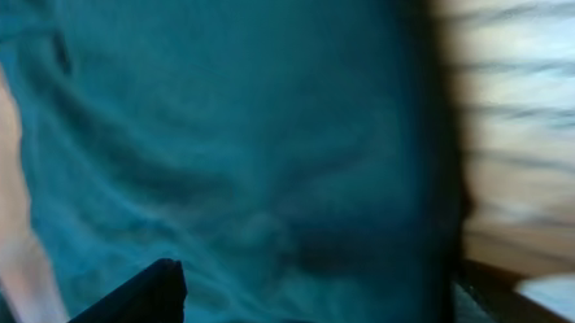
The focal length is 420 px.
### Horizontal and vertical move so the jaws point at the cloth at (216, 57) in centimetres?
2.8 cm to the left, 3.7 cm up.

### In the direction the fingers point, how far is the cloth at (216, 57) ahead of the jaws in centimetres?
About 5.3 cm.

